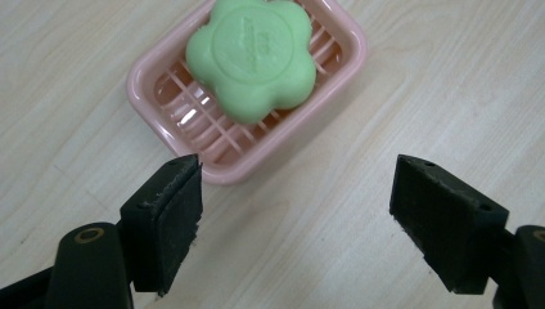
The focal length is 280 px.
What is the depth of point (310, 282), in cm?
17.6
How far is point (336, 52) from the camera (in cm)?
16.8
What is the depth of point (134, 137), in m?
0.177
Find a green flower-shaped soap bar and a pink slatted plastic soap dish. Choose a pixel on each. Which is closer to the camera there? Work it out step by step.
Green flower-shaped soap bar: pixel (248, 57), depth ≈ 12.9 cm
Pink slatted plastic soap dish: pixel (172, 102), depth ≈ 16.1 cm
Comparison: 12.9 < 16.1
Answer: green flower-shaped soap bar
